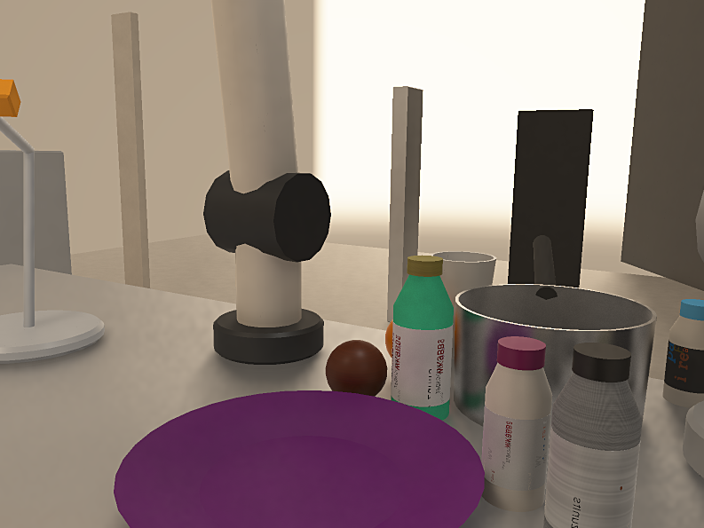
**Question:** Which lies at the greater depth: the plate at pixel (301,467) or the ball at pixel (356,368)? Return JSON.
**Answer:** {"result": "ball"}

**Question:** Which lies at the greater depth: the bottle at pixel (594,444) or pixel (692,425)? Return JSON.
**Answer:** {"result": "pixel (692,425)"}

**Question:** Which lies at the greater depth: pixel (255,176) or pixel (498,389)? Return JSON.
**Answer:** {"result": "pixel (255,176)"}

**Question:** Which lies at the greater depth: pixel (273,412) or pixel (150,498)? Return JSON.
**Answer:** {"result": "pixel (273,412)"}

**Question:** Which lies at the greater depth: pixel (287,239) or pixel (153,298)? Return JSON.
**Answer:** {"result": "pixel (153,298)"}

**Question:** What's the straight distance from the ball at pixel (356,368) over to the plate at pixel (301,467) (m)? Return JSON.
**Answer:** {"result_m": 0.119}

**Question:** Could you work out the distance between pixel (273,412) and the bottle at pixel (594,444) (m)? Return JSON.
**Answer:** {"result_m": 0.266}

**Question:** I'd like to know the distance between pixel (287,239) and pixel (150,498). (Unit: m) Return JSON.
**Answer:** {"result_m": 0.320}

